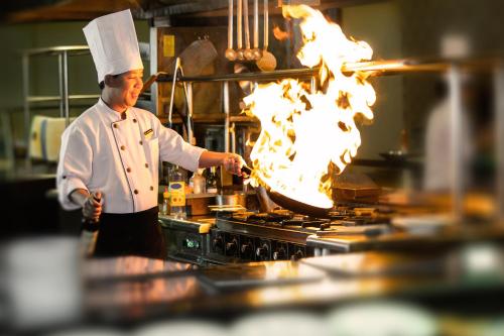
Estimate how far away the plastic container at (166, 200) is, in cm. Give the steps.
Edge pixels: (165, 186), (165, 215)
Real size: about 19.2 cm
Size in the image = 215 - 186 = 29 px
Focal length: about 860 px
Depth = focal length * real size / size in the image = 860 * 19.2 / 29 = 569.4 cm
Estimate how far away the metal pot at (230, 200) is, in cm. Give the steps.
Edge pixels: (215, 200), (245, 200)
Real size: about 19.5 cm
Size in the image = 245 - 215 = 30 px
Depth = focal length * real size / size in the image = 860 * 19.5 / 30 = 559.0 cm
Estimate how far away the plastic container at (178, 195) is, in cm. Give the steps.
Edge pixels: (176, 165), (177, 218)
Real size: about 34.6 cm
Size in the image = sqrt((177 - 176)^2 + (218 - 165)^2) = 53 px
Depth = focal length * real size / size in the image = 860 * 34.6 / 53 = 561.4 cm
